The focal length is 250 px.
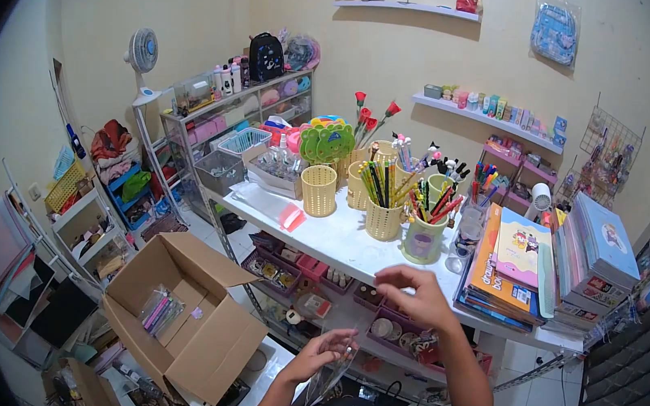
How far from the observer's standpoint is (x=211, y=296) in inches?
33.02

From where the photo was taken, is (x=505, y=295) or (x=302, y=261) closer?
(x=505, y=295)

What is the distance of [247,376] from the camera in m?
0.634

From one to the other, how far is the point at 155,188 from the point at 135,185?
0.445 metres

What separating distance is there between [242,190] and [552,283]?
2.667 feet

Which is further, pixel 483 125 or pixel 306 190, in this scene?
pixel 483 125

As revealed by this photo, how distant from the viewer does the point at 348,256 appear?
1.773ft

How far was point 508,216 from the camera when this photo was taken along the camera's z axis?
1.677 ft

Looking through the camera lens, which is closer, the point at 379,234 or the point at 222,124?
the point at 379,234

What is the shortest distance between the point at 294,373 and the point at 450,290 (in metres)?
0.350

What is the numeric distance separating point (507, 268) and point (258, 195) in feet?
2.091

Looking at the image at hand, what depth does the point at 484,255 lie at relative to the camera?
44.4cm

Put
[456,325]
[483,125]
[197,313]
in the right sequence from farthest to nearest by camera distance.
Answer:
1. [483,125]
2. [197,313]
3. [456,325]

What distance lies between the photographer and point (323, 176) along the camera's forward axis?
63.3cm

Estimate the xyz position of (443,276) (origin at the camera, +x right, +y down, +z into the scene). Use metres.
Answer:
(0.259, 0.163, 0.489)

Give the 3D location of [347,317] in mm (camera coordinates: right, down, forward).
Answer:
(76, 420, 848)

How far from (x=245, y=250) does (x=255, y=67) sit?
4.888ft

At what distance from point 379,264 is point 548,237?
454mm

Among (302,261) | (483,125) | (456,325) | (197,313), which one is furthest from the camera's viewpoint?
(483,125)

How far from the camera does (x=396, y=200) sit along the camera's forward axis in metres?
0.556

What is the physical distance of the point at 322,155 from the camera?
621 mm

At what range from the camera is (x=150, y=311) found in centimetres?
69.1

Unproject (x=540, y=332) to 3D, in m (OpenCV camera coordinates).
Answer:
(0.470, 0.294, 0.340)
